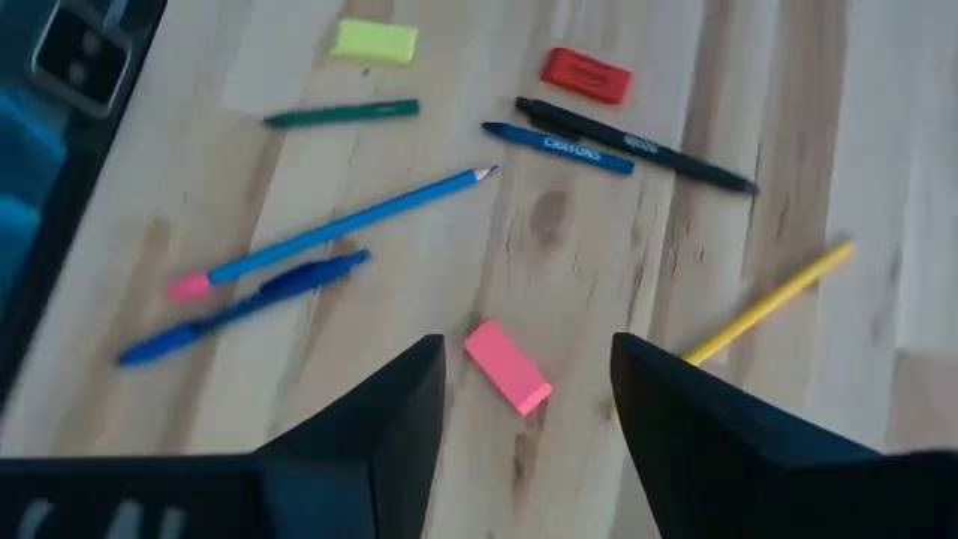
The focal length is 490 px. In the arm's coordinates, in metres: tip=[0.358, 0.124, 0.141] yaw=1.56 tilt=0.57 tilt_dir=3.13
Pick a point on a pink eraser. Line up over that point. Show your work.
Pink eraser: at (509, 367)
Where the gripper would land: (508, 367)
Error right in the image ~ 0.000 m
Error up in the image ~ 0.000 m
Image right, in the arm's axes = (cos(yaw), sin(yaw)) = (cos(1.56), sin(1.56)) = (0.011, 1.000)
Image up, in the arm's axes = (-sin(yaw), cos(yaw)) = (-1.000, 0.011)
Move = error right * image right + error up * image up = 0.000 * (0.011, 1.000) + 0.000 * (-1.000, 0.011) = (0.000, 0.000) m
Goal = tip + move = (0.358, 0.124) + (0.000, 0.000) = (0.358, 0.124) m
Length of the move = sqrt(0.000**2 + 0.000**2) = 0.000 m
Already lined up (within 0.02 m)? 0.000 < 0.02, so yes
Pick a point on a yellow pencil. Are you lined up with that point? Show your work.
Yellow pencil: at (767, 304)
Where the gripper would land: (508, 367)
Error right in the image ~ 0.140 m
Error up in the image ~ 0.033 m
Image right, in the arm's axes = (cos(yaw), sin(yaw)) = (cos(1.56), sin(1.56)) = (0.011, 1.000)
Image up, in the arm's axes = (-sin(yaw), cos(yaw)) = (-1.000, 0.011)
Move = error right * image right + error up * image up = 0.140 * (0.011, 1.000) + 0.033 * (-1.000, 0.011) = (-0.031, 0.140) m
Goal = tip + move = (0.358, 0.124) + (-0.031, 0.140) = (0.327, 0.264) m
Length of the move = sqrt((-0.031)**2 + 0.140**2) = 0.143 m
Lined up (within 0.02 m)? 0.143 >= 0.02, so no
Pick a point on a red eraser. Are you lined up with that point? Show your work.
Red eraser: at (586, 75)
Where the gripper would land: (508, 367)
Error right in the image ~ 0.046 m
Error up in the image ~ 0.169 m
Image right, in the arm's axes = (cos(yaw), sin(yaw)) = (cos(1.56), sin(1.56)) = (0.011, 1.000)
Image up, in the arm's axes = (-sin(yaw), cos(yaw)) = (-1.000, 0.011)
Move = error right * image right + error up * image up = 0.046 * (0.011, 1.000) + 0.169 * (-1.000, 0.011) = (-0.168, 0.048) m
Goal = tip + move = (0.358, 0.124) + (-0.168, 0.048) = (0.190, 0.172) m
Length of the move = sqrt((-0.168)**2 + 0.048**2) = 0.175 m
Lined up (within 0.02 m)? 0.175 >= 0.02, so no
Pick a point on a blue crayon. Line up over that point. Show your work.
Blue crayon: at (559, 147)
Where the gripper would land: (508, 367)
Error right in the image ~ 0.029 m
Error up in the image ~ 0.121 m
Image right, in the arm's axes = (cos(yaw), sin(yaw)) = (cos(1.56), sin(1.56)) = (0.011, 1.000)
Image up, in the arm's axes = (-sin(yaw), cos(yaw)) = (-1.000, 0.011)
Move = error right * image right + error up * image up = 0.029 * (0.011, 1.000) + 0.121 * (-1.000, 0.011) = (-0.121, 0.030) m
Goal = tip + move = (0.358, 0.124) + (-0.121, 0.030) = (0.237, 0.154) m
Length of the move = sqrt((-0.121)**2 + 0.030**2) = 0.125 m
Already lined up (within 0.02 m)? 0.125 >= 0.02, so no
